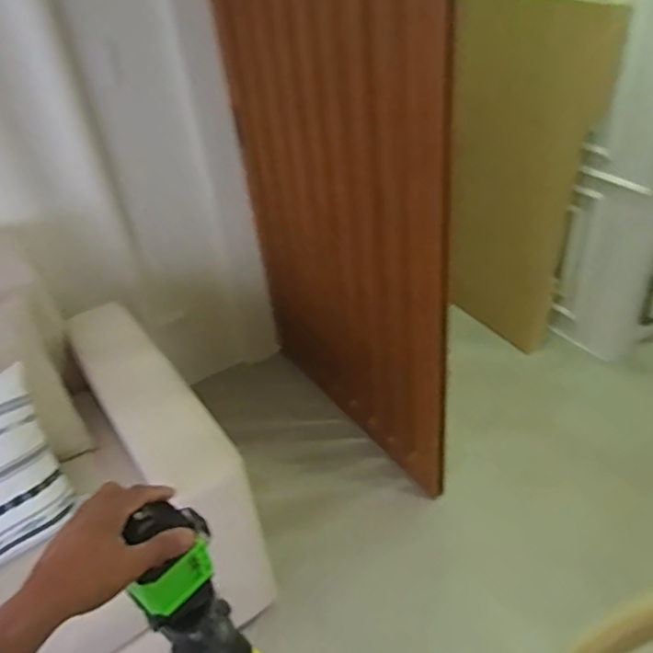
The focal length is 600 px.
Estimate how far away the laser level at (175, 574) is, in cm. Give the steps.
Edge pixels: (164, 500), (164, 625)
Real size ~ 13.4 cm
Apparent size = 625 - 500 = 125 px
Distance = focal length * real size / apparent size = 600 * 13.4 / 125 = 64.3 cm
